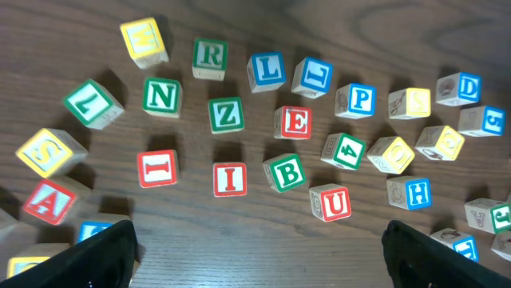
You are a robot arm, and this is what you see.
Is the block at (52, 152) situated to the left of the gripper?
Answer:
yes
Which direction, right or left, takes the gripper closer to the red-bordered cube at (229, 172)?
Answer:
left
gripper goes 60 millimeters forward, fingertips past the block at (52, 152)?
Answer:
no
Is the gripper's fingertip position short of the red-bordered cube at (229, 172) after moving 70 millimeters forward?
Answer:
yes
